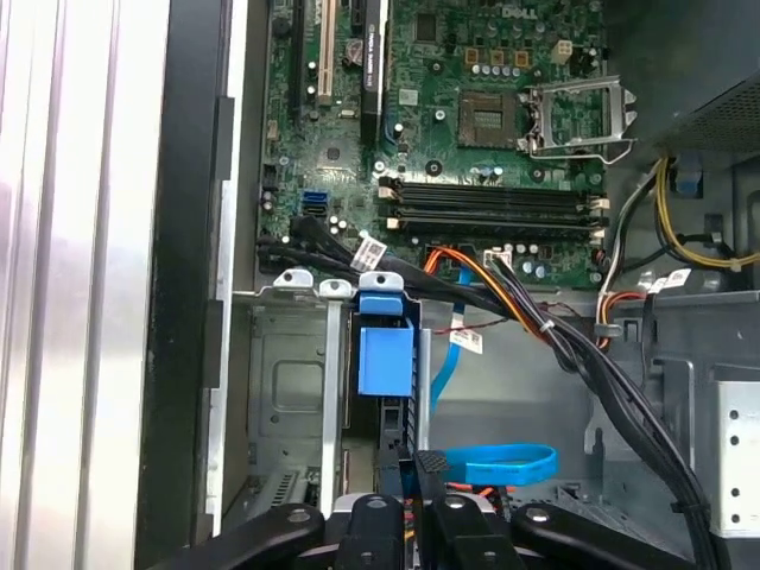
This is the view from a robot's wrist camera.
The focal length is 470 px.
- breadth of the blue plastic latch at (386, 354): 0.021 metres
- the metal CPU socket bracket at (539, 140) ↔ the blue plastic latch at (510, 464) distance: 0.248 metres
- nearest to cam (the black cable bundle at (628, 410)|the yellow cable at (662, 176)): The black cable bundle
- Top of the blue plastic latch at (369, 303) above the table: 0.162 metres
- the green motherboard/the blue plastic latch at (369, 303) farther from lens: The green motherboard
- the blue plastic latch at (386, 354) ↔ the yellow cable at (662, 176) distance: 0.261 metres
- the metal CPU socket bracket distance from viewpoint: 0.335 metres
